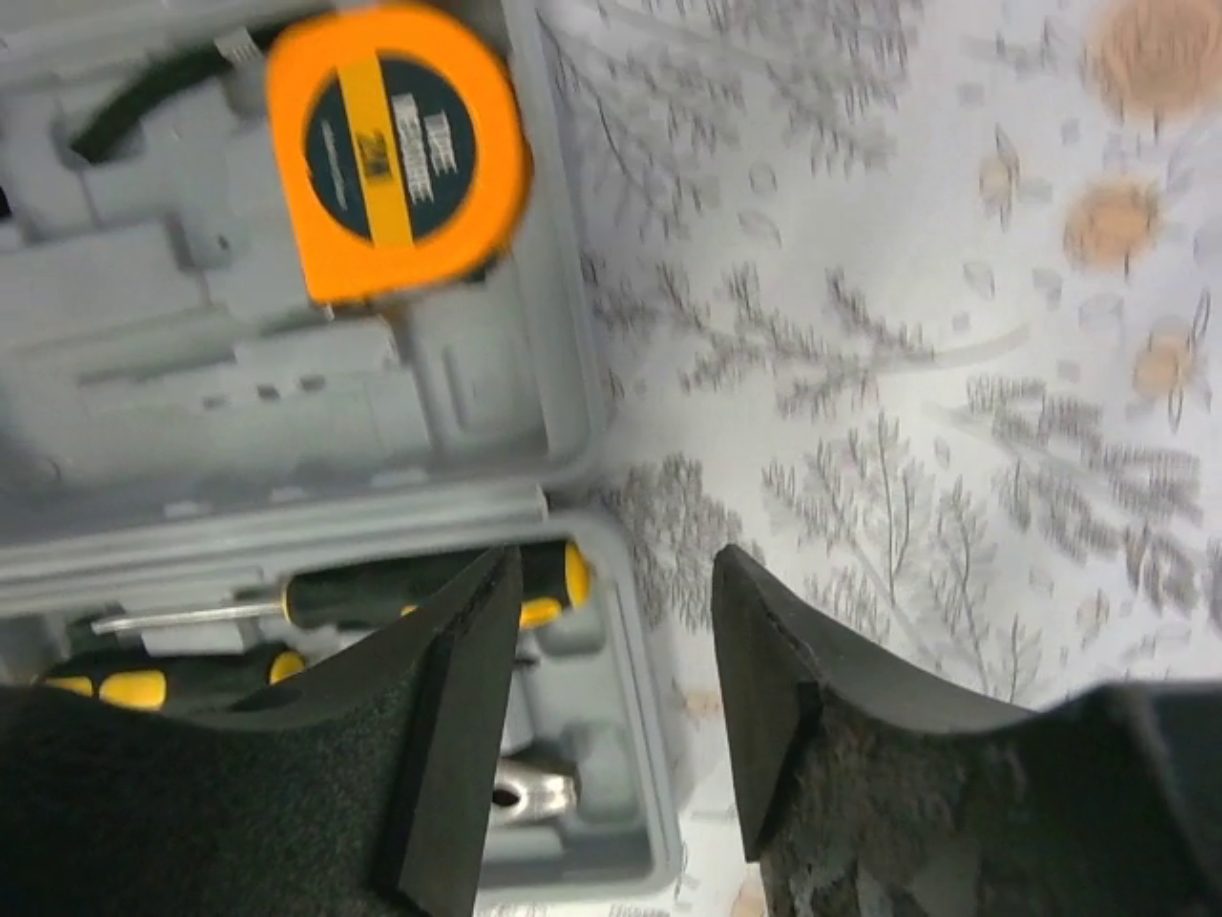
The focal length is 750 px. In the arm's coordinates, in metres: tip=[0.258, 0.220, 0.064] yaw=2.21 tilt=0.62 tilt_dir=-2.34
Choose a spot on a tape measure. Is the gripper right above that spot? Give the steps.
Tape measure: at (392, 153)
Where the gripper would land: (641, 478)
Offset right in the image ~ -0.053 m
Offset up in the image ~ 0.081 m
Image right, in the arm's axes = (cos(yaw), sin(yaw)) = (cos(2.21), sin(2.21)) = (-0.597, 0.803)
Image up, in the arm's axes = (-sin(yaw), cos(yaw)) = (-0.803, -0.597)
Move = offset right * image right + offset up * image up = -0.053 * (-0.597, 0.803) + 0.081 * (-0.803, -0.597) = (-0.033, -0.091) m
New position = tip + move = (0.258, 0.220) + (-0.033, -0.091) = (0.225, 0.129) m
Distance to move = sqrt((-0.033)**2 + (-0.091)**2) = 0.097 m
Lined up (within 0.02 m)? 0.097 >= 0.02, so no
